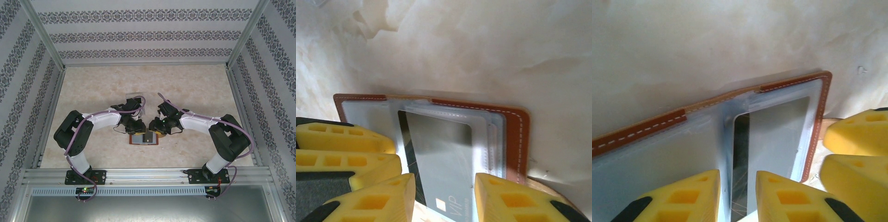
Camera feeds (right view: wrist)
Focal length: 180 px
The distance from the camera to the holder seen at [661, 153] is 8.5 centimetres.
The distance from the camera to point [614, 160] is 7.5 centimetres.
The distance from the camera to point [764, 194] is 7.0 centimetres.
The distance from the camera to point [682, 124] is 8.4 centimetres.
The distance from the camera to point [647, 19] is 6.3 centimetres.
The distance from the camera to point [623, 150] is 7.6 centimetres.
